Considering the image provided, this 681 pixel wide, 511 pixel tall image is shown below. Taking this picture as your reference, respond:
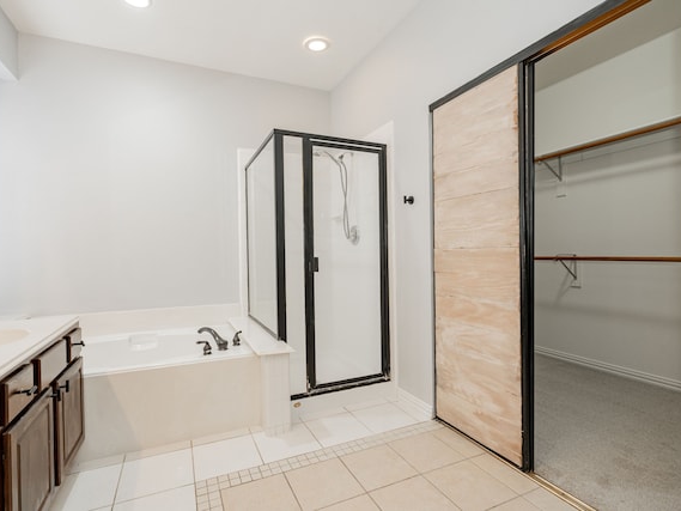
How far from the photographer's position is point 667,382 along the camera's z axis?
288cm

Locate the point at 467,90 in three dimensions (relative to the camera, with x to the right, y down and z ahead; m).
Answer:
(0.69, -0.90, 2.06)

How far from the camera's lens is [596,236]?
3.36 m

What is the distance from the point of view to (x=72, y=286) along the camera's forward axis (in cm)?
276

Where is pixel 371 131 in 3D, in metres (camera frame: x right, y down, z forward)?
(0.24, -0.99, 2.97)

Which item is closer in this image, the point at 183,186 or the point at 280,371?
the point at 280,371

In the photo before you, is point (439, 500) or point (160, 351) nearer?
point (439, 500)

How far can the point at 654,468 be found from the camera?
187 centimetres

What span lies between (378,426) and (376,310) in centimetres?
81

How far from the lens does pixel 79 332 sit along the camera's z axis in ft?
6.45

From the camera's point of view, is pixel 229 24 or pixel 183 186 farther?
pixel 183 186

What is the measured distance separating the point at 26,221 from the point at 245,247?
1.59 metres

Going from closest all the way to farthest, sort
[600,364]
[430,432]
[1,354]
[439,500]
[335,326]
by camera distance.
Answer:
[1,354], [439,500], [430,432], [335,326], [600,364]

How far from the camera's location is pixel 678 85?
2707 millimetres

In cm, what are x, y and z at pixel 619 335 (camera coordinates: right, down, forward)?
(232, 67, 319)

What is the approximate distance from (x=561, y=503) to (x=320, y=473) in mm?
1074

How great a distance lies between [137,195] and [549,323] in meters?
3.97

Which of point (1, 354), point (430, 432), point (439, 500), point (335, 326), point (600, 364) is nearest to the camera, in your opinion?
point (1, 354)

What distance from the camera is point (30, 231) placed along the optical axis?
264cm

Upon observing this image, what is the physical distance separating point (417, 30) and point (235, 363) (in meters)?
2.43

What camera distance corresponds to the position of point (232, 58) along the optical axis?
119 inches

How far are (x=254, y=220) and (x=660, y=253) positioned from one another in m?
3.17

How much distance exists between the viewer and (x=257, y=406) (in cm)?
234
